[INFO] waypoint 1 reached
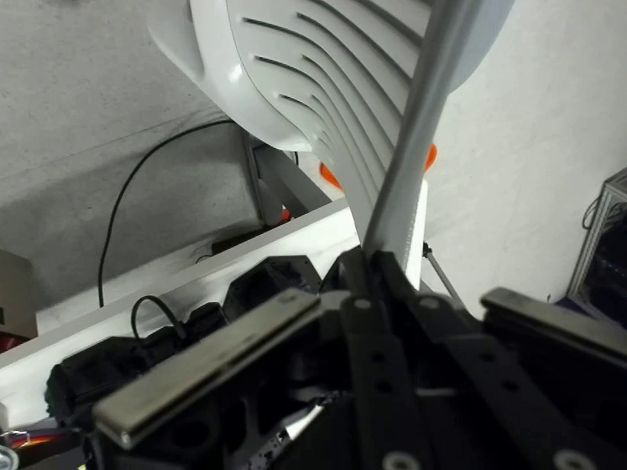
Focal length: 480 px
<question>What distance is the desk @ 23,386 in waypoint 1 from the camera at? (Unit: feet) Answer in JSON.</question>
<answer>{"value_ft": 1.9}</answer>
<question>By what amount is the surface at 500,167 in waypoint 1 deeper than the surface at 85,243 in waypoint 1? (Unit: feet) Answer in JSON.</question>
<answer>{"value_ft": 2.3}</answer>
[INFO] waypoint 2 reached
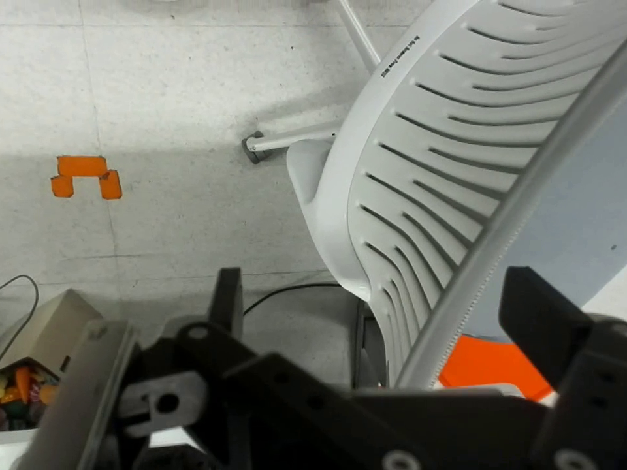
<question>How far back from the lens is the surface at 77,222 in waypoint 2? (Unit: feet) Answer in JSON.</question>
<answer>{"value_ft": 3.7}</answer>
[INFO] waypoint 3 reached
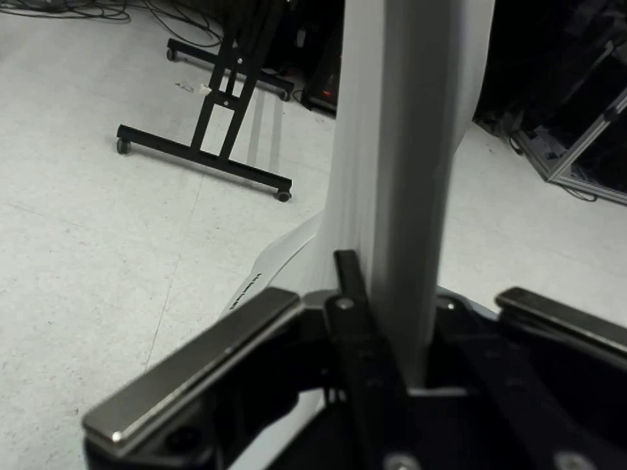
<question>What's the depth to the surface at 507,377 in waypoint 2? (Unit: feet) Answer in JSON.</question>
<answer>{"value_ft": 5.0}</answer>
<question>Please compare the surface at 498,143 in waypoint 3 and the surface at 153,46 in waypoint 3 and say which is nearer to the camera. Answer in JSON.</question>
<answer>{"value": "surface at 153,46 in waypoint 3"}</answer>
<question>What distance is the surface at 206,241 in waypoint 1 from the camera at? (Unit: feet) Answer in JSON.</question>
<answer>{"value_ft": 4.6}</answer>
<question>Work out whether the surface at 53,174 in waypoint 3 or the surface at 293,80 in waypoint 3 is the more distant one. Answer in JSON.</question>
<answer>{"value": "surface at 293,80 in waypoint 3"}</answer>
